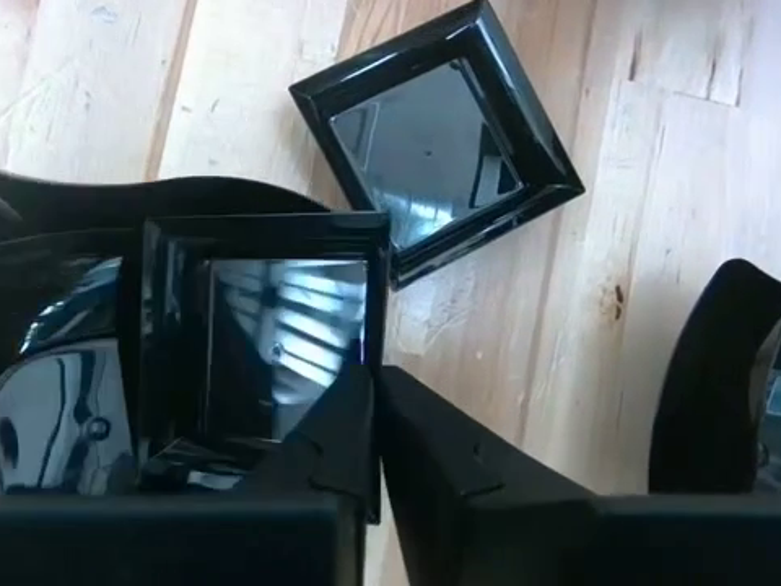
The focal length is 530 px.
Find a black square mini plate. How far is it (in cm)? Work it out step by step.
Location: (423, 111)
Endpoints: (387, 42), (489, 240)
Size in pixels = sqrt((489 - 387)**2 + (240 - 42)**2) = 223 px
Physical size ~ 6.4 cm
Distance from the camera = focal length * physical size / size in pixels = 530 * 6.4 / 223 = 15.2 cm
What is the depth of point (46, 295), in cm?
11.7
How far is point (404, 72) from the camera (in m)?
0.153
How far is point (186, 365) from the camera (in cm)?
11.7
